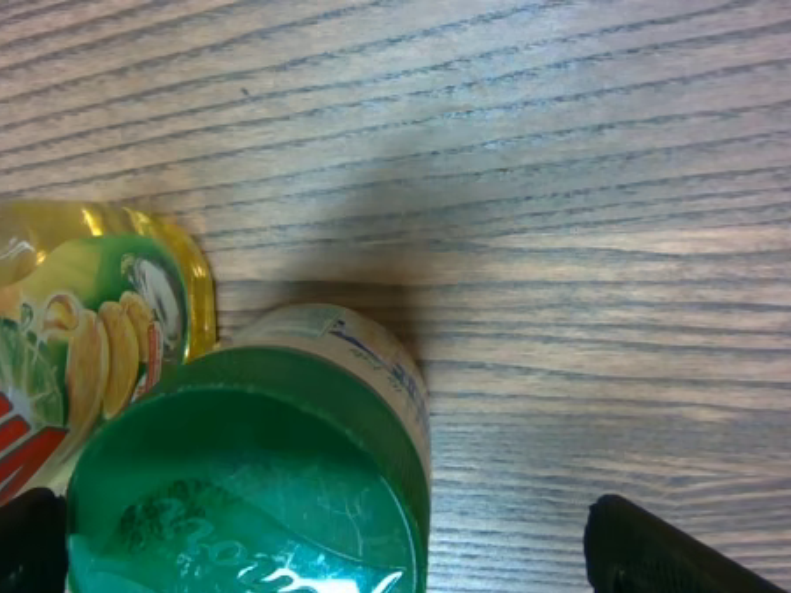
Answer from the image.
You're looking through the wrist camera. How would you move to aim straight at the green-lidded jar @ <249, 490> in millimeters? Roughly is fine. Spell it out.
left by fifteen millimetres, then up by four millimetres
